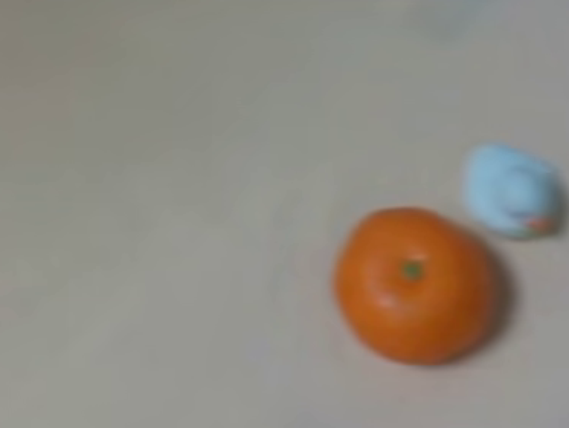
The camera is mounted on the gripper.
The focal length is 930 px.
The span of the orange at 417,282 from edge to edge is eighty millimetres.
